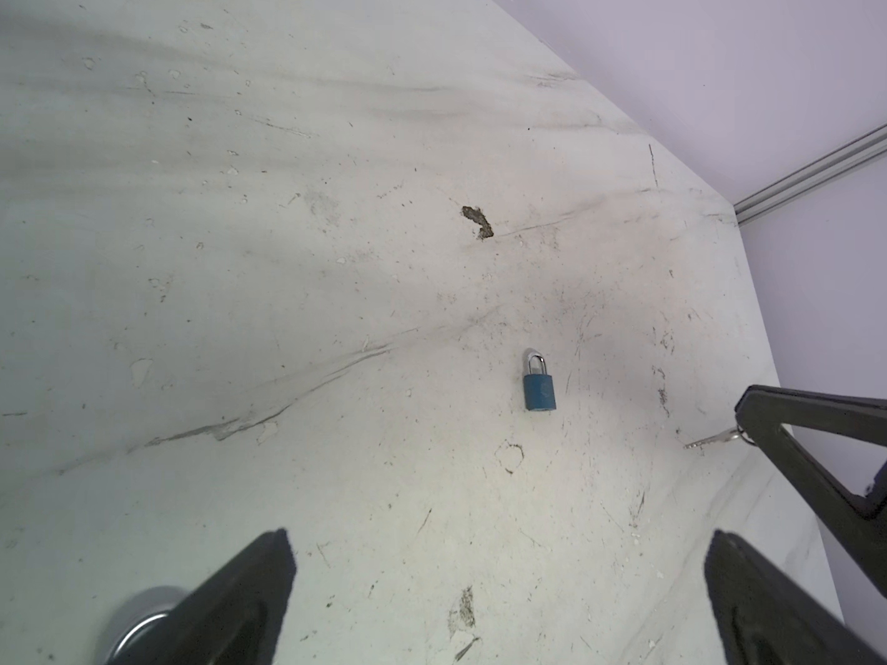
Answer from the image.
Sliding the padlock @ (537, 383) over to the dark stain @ (471, 213) would move it in the image in this vertical direction: up.
From the camera's view, the dark stain @ (471, 213) is located, with respect to the hand, on the left.
The gripper lines up with the padlock @ (537, 383) by moving to the right.
